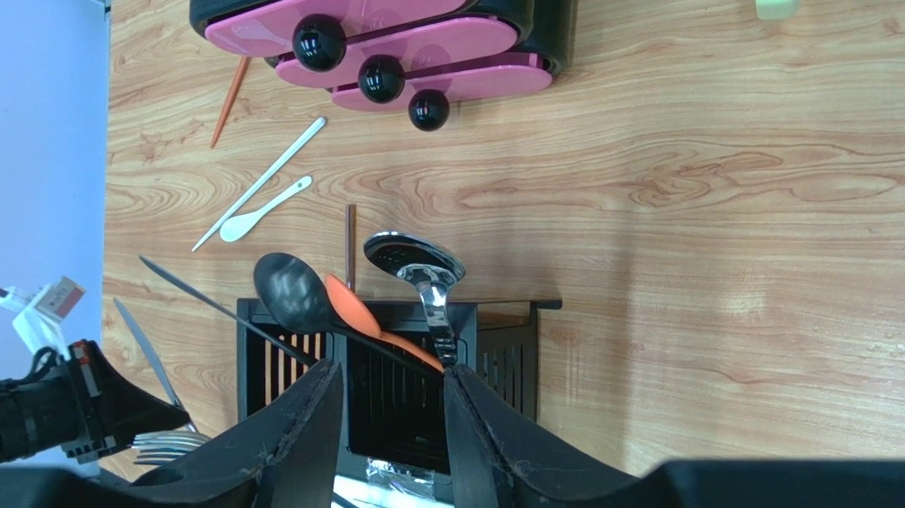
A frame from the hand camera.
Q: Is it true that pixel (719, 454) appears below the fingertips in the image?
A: Yes.
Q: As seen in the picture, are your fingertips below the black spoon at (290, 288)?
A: Yes.
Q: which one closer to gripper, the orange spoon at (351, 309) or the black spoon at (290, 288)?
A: The orange spoon.
